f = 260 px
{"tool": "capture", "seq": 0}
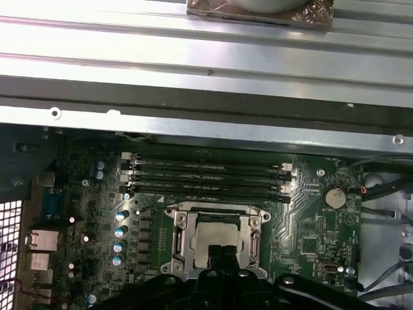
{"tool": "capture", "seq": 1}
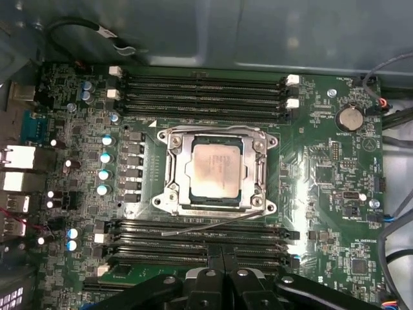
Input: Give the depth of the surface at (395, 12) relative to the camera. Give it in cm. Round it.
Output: About 15 cm.
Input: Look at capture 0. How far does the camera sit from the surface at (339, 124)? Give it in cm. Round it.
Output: About 10 cm.
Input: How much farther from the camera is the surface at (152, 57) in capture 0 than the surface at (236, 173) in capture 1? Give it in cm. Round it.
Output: 7 cm.
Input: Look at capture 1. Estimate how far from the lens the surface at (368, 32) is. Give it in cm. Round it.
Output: About 17 cm.
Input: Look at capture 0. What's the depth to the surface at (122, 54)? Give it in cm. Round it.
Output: About 27 cm.
